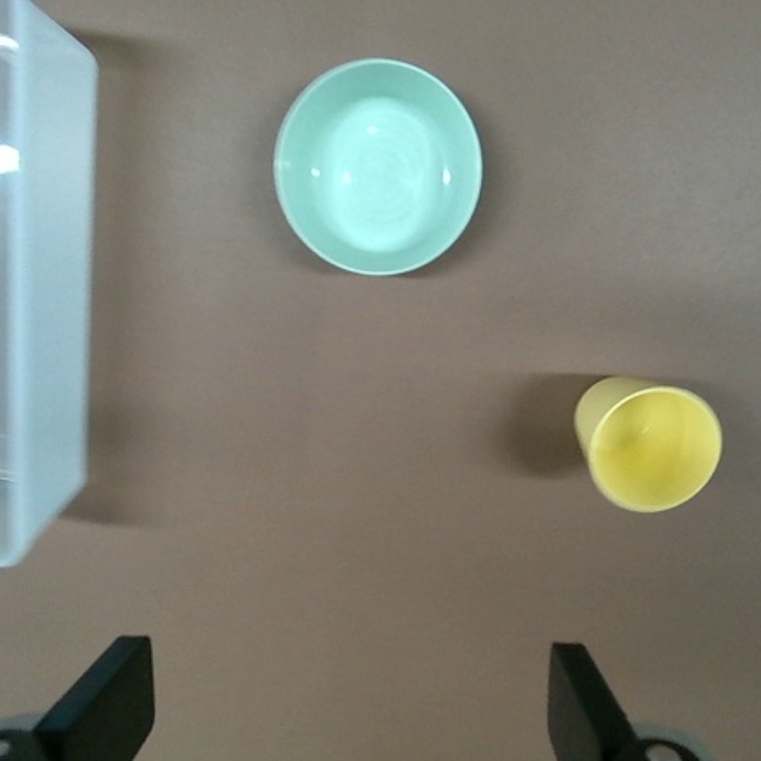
Q1. Would you mind estimating how wide the bowl is?
A1. around 125 millimeters

Q2. Find the depth of the cup.
A2. around 458 millimeters

Q3. how far away is the bowl from the camera in this shot
A3. around 433 millimeters

